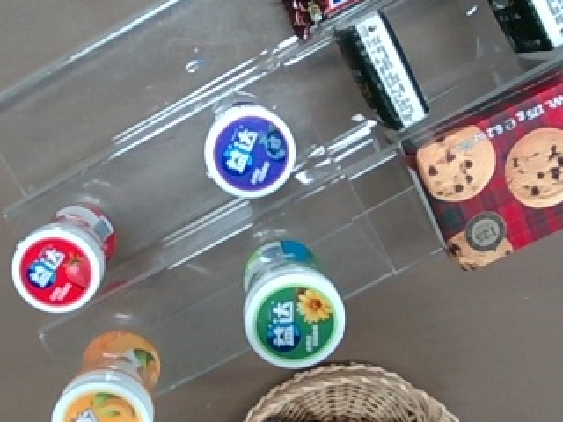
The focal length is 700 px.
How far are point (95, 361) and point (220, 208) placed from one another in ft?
0.633

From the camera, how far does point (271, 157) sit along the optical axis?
39.0cm

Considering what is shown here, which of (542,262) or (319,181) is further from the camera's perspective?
(542,262)

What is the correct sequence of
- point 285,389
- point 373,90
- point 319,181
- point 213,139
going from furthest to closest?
point 285,389 > point 319,181 > point 373,90 > point 213,139

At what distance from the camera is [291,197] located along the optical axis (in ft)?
1.814

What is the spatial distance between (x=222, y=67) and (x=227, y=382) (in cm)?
27.2

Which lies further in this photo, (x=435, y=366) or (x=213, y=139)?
(x=435, y=366)

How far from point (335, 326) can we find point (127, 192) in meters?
0.257

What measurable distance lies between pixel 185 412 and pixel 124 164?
227 millimetres

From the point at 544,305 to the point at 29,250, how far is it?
0.435 metres

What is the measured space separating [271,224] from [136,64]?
0.547 ft

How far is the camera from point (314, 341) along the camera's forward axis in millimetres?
383

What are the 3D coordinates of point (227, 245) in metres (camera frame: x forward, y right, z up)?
(0.576, -0.045, -0.028)

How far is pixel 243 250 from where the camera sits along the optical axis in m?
0.576

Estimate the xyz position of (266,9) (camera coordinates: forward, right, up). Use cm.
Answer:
(55.1, -1.2, 15.8)

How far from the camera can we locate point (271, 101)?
569 mm

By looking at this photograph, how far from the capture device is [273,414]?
59.9cm

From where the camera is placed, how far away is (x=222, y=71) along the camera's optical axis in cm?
55.6

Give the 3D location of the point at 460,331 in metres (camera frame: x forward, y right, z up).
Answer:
(0.617, 0.155, -0.105)

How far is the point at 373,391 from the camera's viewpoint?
60.0 cm

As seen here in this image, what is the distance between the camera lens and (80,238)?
0.408 meters

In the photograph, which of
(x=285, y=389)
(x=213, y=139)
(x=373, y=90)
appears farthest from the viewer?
(x=285, y=389)

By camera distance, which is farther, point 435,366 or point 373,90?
point 435,366
